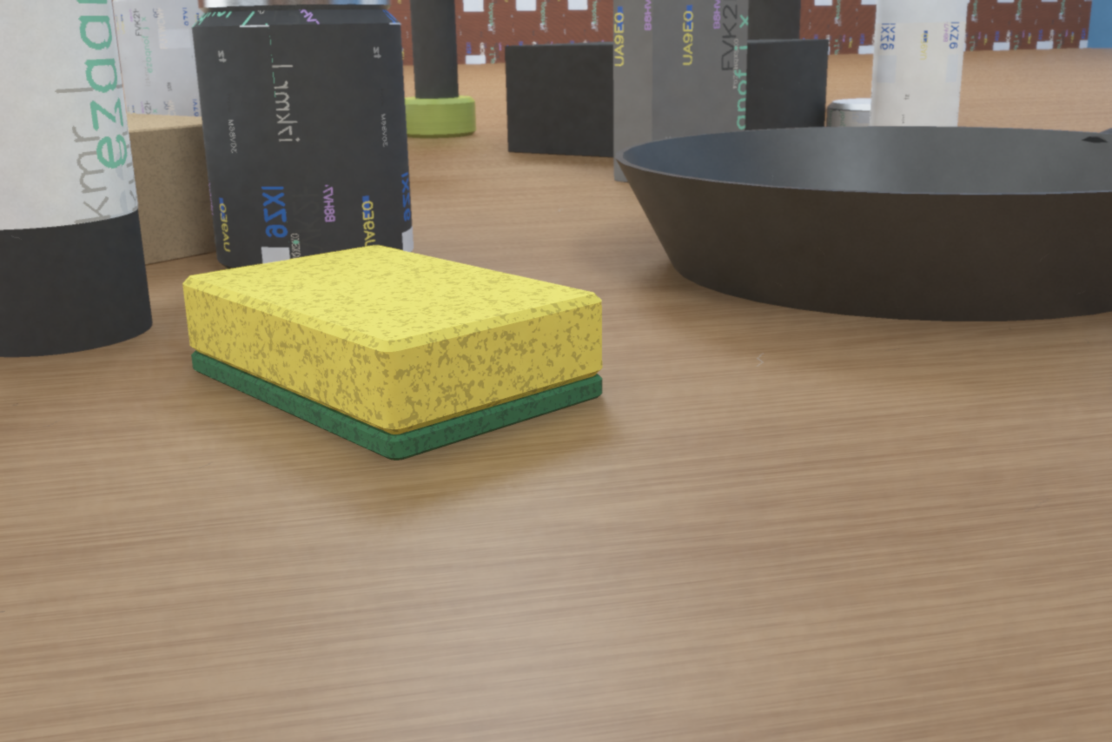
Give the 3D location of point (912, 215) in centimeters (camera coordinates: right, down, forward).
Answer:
(10.9, -4.8, 34.1)

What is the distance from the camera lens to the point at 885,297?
366mm

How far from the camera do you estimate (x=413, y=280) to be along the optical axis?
1.020ft

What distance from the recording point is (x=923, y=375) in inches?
12.26

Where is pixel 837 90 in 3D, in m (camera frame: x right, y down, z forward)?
(0.414, -0.412, 1.642)

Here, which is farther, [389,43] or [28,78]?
[389,43]

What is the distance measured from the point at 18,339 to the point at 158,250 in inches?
5.78

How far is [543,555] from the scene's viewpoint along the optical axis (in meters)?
0.210

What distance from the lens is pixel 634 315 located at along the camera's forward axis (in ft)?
1.256

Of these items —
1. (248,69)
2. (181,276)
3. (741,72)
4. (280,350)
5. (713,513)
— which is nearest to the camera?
(713,513)

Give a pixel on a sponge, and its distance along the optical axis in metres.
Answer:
(396, 345), 0.250 metres

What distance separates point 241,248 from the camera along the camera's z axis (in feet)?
1.441

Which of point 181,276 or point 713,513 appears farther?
point 181,276

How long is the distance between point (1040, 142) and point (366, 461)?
397 mm

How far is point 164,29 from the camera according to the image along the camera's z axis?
0.930 meters

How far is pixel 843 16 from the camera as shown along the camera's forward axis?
11.673 feet

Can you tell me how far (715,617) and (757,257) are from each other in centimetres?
21.5

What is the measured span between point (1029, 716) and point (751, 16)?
1.063 metres
